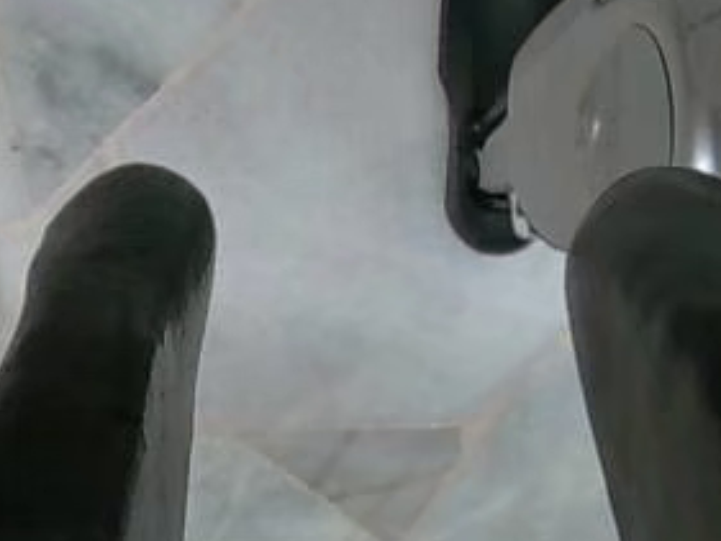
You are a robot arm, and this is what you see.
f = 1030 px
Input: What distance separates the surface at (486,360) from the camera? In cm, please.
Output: 64.8 cm
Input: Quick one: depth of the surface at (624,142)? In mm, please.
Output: 263 mm
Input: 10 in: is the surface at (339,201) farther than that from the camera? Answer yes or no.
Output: Yes
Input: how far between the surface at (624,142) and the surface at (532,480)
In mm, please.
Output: 450 mm
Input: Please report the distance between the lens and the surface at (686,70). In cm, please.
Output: 23.0 cm
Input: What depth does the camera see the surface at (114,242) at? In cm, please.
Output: 8.7 cm
